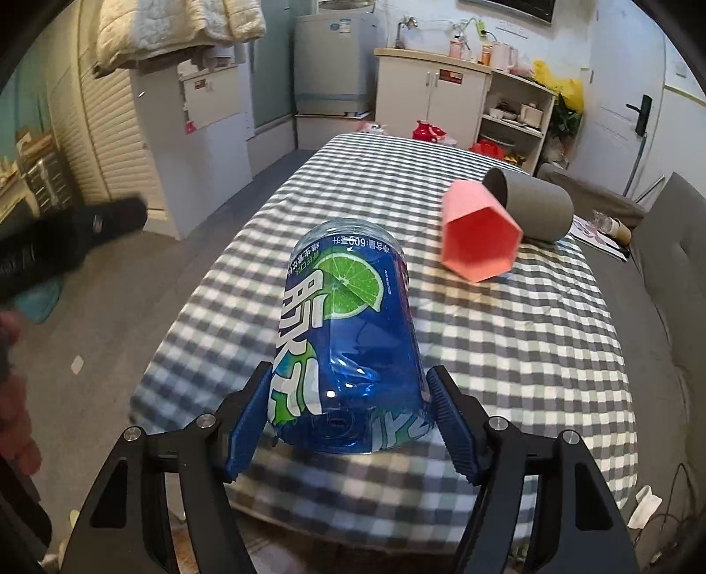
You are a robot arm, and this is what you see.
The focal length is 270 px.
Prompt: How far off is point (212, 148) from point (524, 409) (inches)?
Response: 57.1 in

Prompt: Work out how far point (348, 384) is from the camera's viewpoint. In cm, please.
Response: 8.1 cm

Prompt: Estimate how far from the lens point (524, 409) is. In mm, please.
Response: 141 mm

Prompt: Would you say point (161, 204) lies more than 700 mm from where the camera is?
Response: yes

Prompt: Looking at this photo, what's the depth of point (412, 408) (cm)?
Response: 8.4 cm

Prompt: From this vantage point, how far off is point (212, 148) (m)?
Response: 1.056 m

